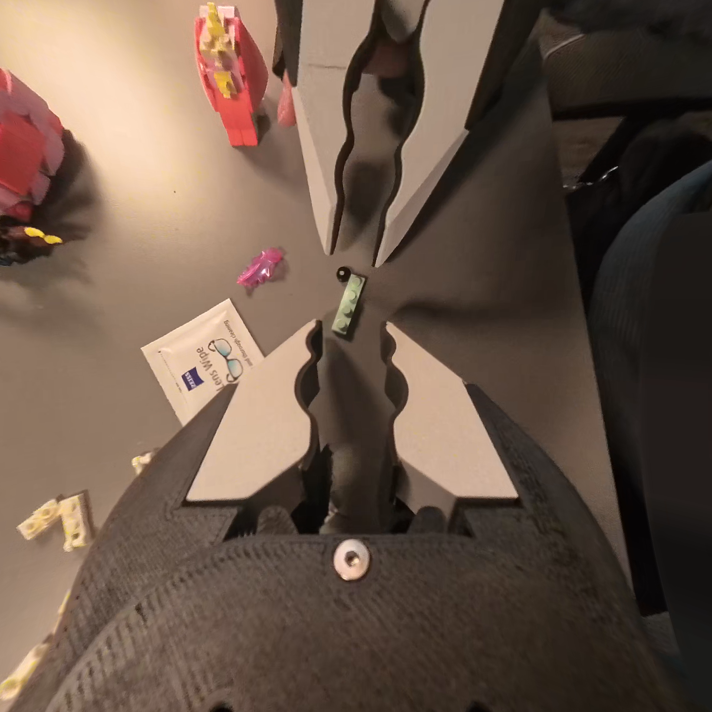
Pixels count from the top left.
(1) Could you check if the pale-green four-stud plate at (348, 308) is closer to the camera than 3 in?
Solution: no
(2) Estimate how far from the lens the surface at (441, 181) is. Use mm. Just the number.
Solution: 175
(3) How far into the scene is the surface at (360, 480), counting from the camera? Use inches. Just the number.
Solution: 5.8
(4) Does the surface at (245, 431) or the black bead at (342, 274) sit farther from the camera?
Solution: black bead at (342, 274)
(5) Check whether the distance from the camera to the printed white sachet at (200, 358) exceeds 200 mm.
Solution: no
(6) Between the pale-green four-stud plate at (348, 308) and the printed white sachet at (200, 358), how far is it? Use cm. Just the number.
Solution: 8.0
